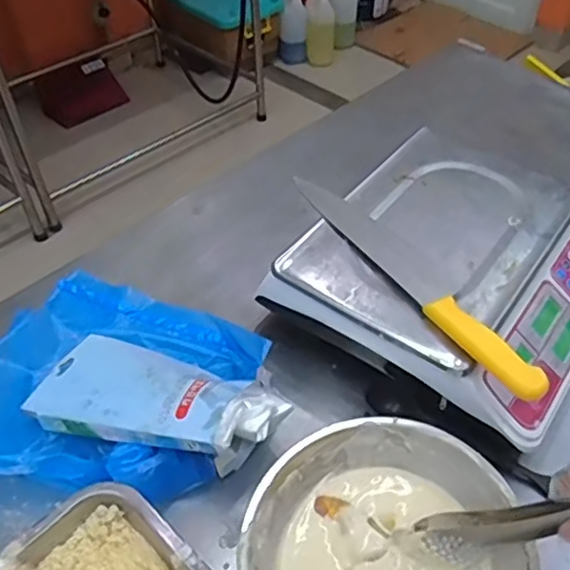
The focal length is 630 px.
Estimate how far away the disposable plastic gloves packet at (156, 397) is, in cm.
60.0
